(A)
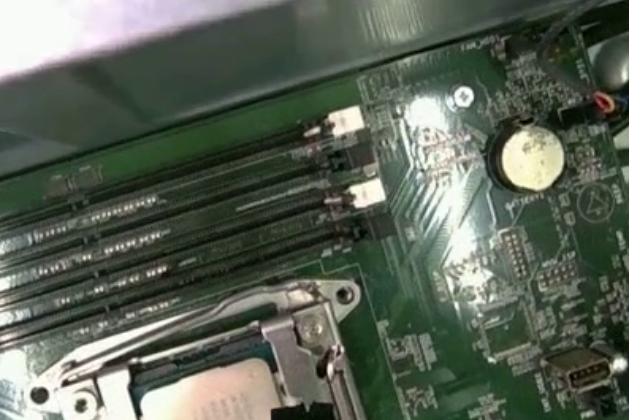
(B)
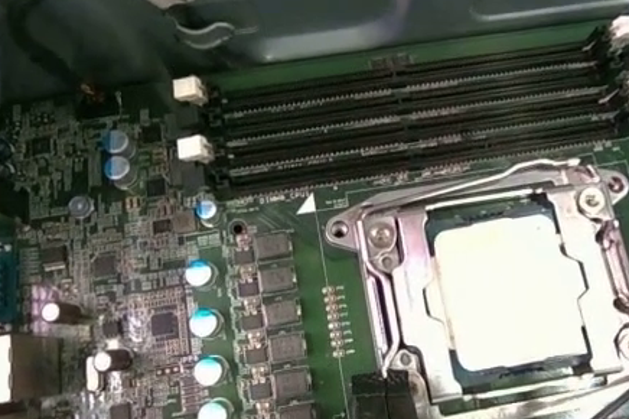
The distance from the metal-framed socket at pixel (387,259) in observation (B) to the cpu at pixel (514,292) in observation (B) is 1.6 in.
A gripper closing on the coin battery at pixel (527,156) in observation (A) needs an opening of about 0.9 in.
